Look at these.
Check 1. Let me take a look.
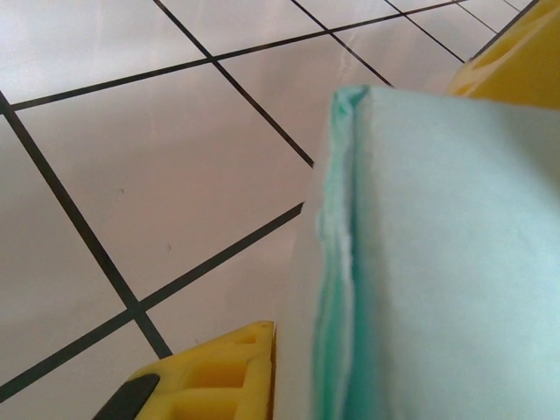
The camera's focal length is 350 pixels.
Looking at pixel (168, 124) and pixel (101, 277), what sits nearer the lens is pixel (101, 277).
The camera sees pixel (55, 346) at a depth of 100 mm.
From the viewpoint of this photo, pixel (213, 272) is 126 mm away.
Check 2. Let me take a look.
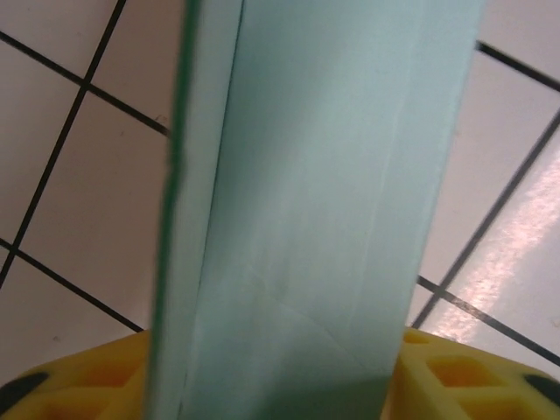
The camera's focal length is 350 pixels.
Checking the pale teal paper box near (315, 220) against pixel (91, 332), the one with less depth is the pale teal paper box near (315, 220).
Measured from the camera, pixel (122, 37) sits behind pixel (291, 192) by 106 mm.
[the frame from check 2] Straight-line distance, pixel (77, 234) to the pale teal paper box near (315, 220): 166 mm.
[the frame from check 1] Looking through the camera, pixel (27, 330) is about 100 mm away.
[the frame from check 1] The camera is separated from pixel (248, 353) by 72 mm.
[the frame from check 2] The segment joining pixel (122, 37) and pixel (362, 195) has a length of 163 mm.
